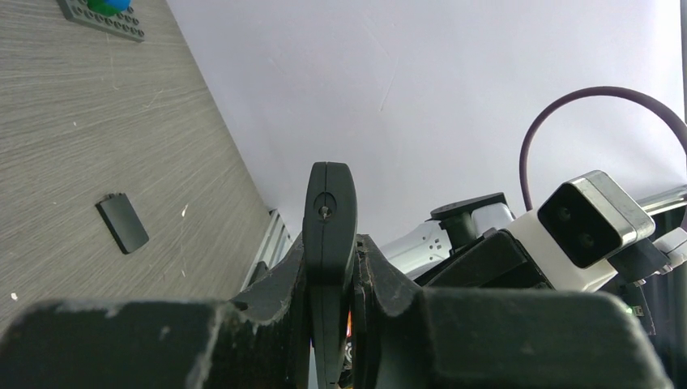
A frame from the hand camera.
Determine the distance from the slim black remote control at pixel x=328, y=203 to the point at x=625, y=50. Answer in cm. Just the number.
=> 89.3
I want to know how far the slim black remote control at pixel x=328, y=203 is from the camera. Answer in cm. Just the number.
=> 9.1
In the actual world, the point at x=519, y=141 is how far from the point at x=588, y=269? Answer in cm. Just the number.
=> 64.6
